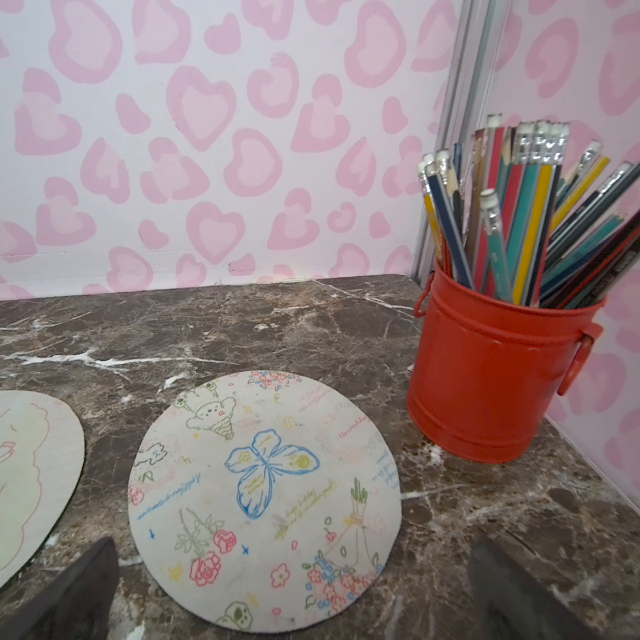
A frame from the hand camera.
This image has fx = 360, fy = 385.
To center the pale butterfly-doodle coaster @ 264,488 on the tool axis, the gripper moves 0.9 inches left and 4.1 inches down.
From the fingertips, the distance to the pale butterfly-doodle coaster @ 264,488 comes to 5.8 inches.
